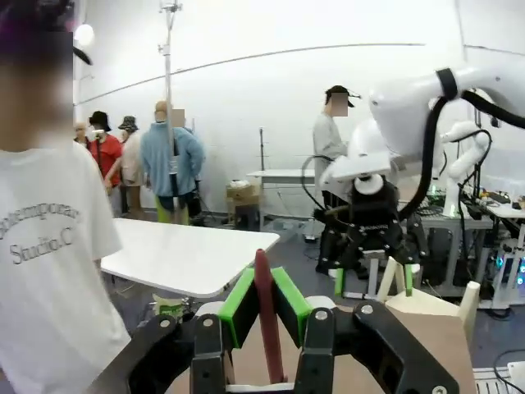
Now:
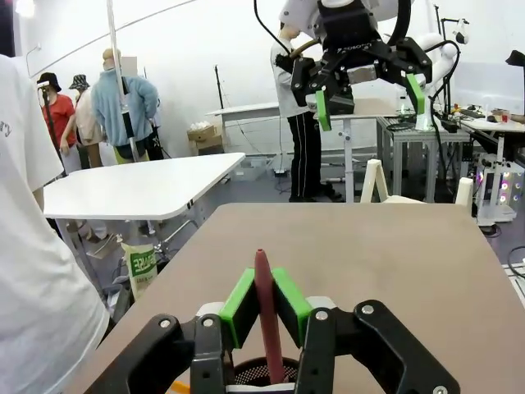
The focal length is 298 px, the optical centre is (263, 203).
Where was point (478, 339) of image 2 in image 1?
out of view
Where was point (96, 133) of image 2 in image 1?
[139, 176]
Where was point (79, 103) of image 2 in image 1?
[126, 145]
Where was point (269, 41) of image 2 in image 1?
[313, 108]
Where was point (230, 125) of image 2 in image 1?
[268, 187]
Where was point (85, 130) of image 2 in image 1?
[129, 171]
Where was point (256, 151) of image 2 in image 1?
[289, 213]
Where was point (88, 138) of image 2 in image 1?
[131, 179]
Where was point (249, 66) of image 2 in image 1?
[292, 131]
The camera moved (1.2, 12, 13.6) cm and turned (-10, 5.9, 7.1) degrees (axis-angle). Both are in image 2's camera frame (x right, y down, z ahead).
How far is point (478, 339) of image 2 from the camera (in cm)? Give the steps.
Same point in image 1: out of view, so can't triangulate
Depth ≈ 27.7 cm
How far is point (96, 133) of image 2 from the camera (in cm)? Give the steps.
Same point in image 1: (139, 176)
Lens distortion: too large to triangulate
Depth ≈ 300.6 cm
